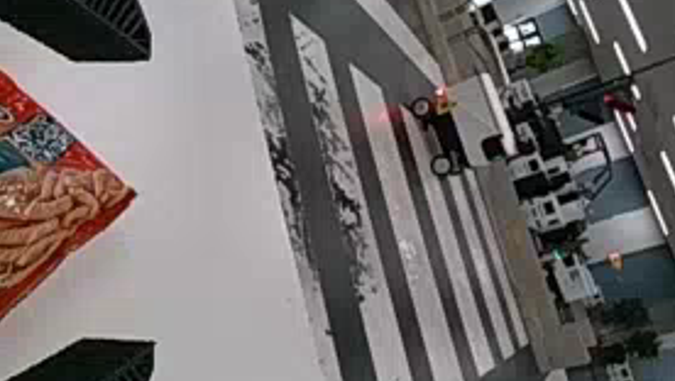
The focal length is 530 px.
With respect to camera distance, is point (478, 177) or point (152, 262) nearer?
point (152, 262)

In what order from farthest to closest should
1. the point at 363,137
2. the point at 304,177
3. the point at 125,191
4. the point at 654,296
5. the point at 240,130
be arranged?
the point at 654,296 > the point at 363,137 > the point at 304,177 > the point at 240,130 > the point at 125,191

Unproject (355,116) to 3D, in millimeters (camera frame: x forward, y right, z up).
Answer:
(3371, 115, 471)

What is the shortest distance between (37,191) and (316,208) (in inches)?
85.07

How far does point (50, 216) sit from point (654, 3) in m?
7.918

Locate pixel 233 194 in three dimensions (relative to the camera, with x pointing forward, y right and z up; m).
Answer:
(0.598, -0.116, -0.004)

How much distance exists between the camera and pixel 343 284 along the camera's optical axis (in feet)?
8.023

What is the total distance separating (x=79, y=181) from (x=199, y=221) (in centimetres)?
18.8

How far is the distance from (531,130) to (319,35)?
6904 millimetres

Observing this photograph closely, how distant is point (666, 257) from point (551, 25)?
673.1 centimetres

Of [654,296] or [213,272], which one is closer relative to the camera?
[213,272]

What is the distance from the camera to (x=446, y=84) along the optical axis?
685.0 cm

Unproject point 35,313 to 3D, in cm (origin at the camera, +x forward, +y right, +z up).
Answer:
(35.5, -20.1, -8.2)

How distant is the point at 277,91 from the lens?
252.8 cm

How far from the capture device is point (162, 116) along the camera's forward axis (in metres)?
0.538

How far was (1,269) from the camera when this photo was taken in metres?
0.295

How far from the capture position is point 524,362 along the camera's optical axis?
5346mm

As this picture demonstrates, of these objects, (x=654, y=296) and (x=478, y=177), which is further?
(x=654, y=296)

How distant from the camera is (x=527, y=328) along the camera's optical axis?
6083mm

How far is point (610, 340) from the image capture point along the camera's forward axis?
13.394 metres

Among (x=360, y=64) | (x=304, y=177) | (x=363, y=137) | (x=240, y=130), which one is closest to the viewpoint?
(x=240, y=130)

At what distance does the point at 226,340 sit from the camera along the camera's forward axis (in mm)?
505

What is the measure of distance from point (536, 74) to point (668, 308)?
276.01 inches
